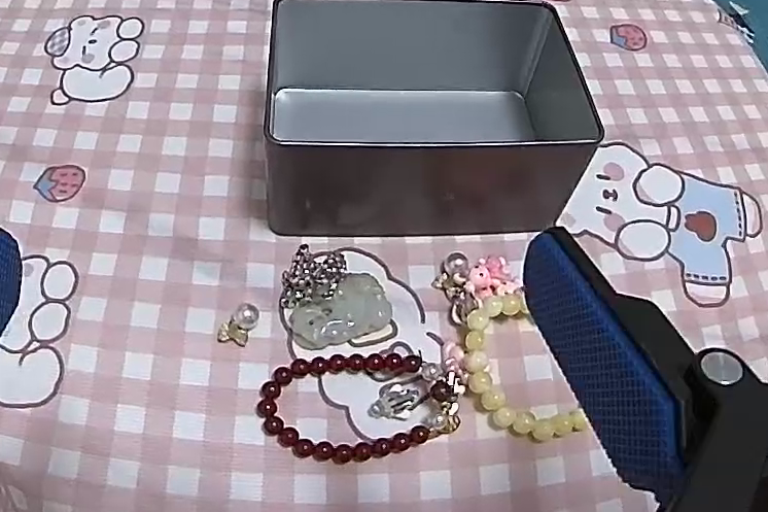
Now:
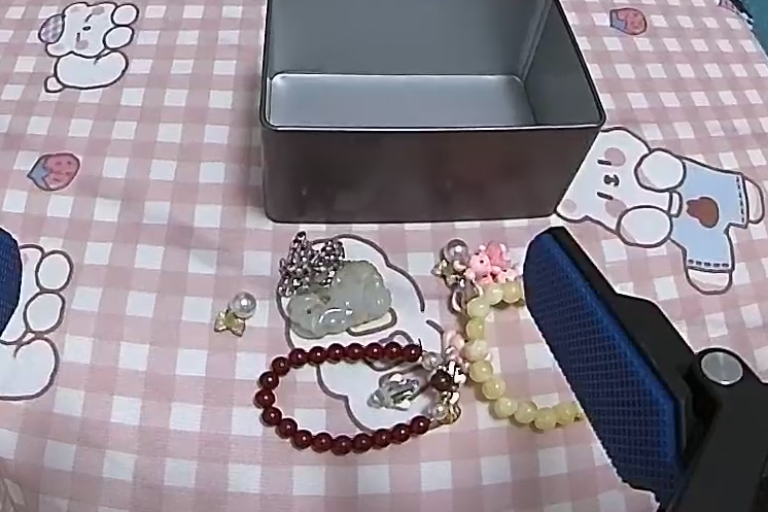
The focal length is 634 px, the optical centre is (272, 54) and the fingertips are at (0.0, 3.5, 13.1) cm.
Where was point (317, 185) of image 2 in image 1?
[320, 199]
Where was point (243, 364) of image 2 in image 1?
[246, 374]
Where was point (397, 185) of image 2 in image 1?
[400, 199]
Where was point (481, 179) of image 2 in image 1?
[481, 193]
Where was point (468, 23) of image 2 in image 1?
[470, 39]
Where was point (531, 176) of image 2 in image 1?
[531, 190]
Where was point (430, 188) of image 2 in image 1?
[432, 201]
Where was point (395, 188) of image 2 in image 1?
[397, 201]
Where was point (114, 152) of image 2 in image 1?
[119, 165]
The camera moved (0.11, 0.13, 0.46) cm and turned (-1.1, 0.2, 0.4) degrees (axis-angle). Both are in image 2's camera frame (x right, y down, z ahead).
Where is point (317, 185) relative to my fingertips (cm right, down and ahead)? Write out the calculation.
In image 1: (320, 199)
Lens distortion: small
Corrected for the turn = (320, 199) rotated by (1.1, -0.2, -0.4) degrees = (319, 186)
Parallax in x = 319 - 317 = 2 px, too small to triangulate
Estimated depth: about 26.3 cm
Right of the camera: about 1.9 cm
Down from the camera: about 5.6 cm
From the fingertips = (right, down, depth) - fingertips = (1.9, 5.6, 26.3) - (0.0, 3.5, 13.1) = (1.9, 2.1, 13.2) cm
Would closing now pinch that exact spot? no
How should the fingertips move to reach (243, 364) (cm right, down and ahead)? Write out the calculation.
In image 1: (246, 374)
Lens distortion: too large to triangulate
Estimated depth: about 23.6 cm
Right of the camera: about -1.2 cm
Down from the camera: about 12.6 cm
From the fingertips = (right, down, depth) - fingertips = (-1.2, 12.6, 23.6) - (0.0, 3.5, 13.1) = (-1.2, 9.1, 10.5) cm
Would closing now pinch that exact spot? no
